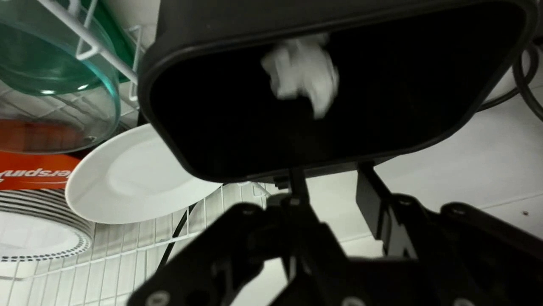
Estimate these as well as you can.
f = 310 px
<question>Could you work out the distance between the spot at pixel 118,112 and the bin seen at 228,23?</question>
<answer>6.9 in.</answer>
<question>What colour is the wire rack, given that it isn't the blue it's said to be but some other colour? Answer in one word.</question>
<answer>White</answer>
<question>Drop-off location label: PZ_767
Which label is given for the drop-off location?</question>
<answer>The drop-off location label is PZ_767.</answer>
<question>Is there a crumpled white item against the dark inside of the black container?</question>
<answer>Yes, there is.</answer>
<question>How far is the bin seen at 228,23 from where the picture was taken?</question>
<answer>4.9 in.</answer>
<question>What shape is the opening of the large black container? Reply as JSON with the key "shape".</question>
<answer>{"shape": "rounded rectangle"}</answer>
